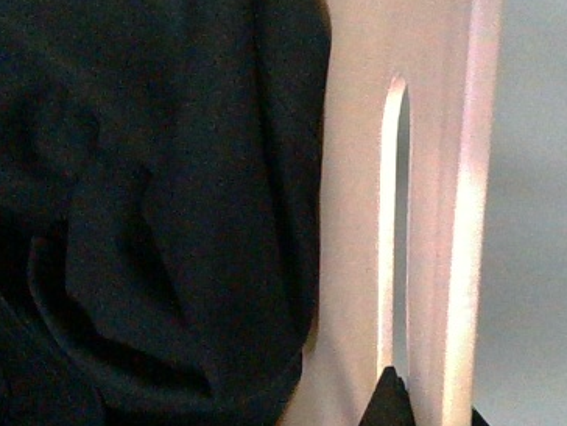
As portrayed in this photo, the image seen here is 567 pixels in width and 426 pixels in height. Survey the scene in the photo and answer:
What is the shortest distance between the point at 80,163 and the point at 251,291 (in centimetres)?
8.6

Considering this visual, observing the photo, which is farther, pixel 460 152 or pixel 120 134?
pixel 120 134

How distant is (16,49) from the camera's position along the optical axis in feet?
0.726

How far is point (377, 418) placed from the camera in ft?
0.258

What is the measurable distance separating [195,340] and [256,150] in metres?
0.063

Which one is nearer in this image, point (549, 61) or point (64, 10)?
point (64, 10)

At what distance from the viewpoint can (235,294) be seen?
194 mm

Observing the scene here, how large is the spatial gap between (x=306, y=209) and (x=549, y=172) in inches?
7.29

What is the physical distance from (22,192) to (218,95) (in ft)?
0.314

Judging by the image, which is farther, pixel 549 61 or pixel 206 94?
pixel 549 61

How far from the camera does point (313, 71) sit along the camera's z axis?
192mm

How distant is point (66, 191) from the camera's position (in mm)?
239

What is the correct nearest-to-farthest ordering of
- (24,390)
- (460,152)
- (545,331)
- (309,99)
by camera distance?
(460,152)
(309,99)
(24,390)
(545,331)

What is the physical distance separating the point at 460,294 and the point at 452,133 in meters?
0.018

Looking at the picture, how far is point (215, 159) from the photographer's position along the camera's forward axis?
0.626ft

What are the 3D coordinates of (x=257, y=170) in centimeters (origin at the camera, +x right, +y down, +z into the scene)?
(-0.8, -1.3, 19.2)

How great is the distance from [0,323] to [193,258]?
0.099 metres

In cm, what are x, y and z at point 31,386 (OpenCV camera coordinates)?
(-9.7, 6.8, 24.8)

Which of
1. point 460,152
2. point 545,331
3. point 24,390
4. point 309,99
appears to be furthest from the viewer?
point 545,331

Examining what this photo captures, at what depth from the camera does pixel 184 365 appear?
207 millimetres

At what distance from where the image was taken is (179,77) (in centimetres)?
20.6

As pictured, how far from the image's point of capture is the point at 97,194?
220 mm

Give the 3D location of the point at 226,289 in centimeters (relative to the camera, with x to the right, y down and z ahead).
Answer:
(-1.7, 2.4, 19.3)
